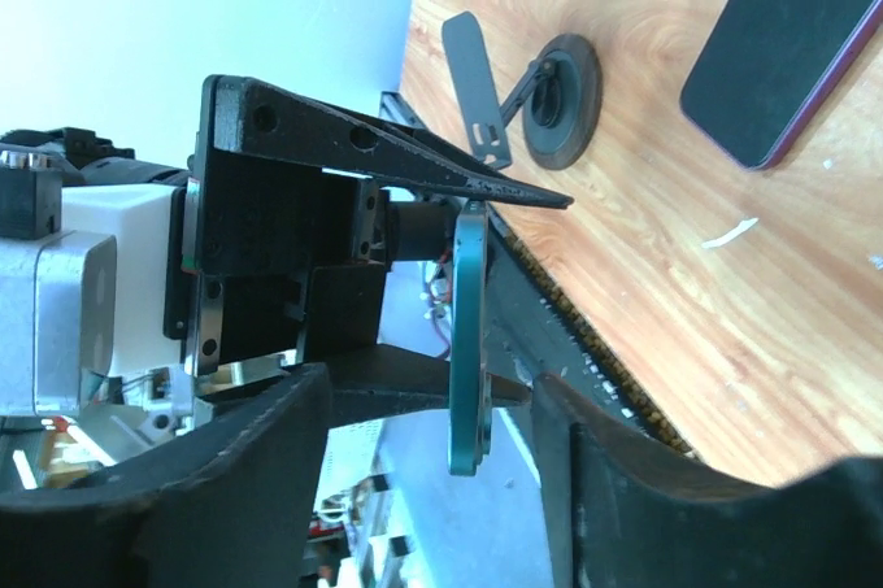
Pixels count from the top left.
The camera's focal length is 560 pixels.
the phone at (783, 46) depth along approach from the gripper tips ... 6.4 inches
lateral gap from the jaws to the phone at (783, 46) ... right 5.9 inches
